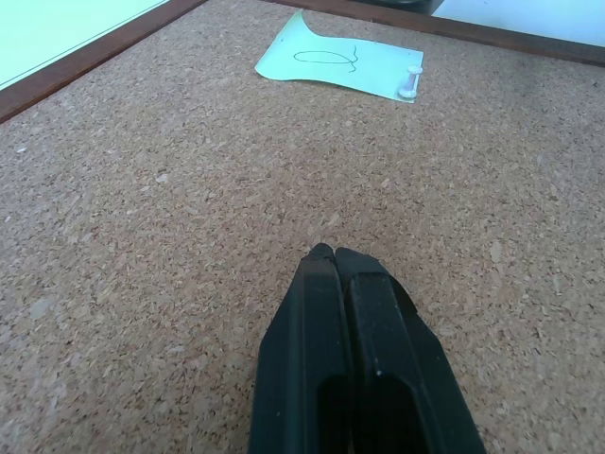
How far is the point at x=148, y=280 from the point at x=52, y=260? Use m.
0.030
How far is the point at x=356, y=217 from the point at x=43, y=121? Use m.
0.130
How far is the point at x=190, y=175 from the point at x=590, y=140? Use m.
0.153
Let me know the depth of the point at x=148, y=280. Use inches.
4.0
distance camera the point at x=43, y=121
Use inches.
5.8
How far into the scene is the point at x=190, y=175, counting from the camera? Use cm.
12.8
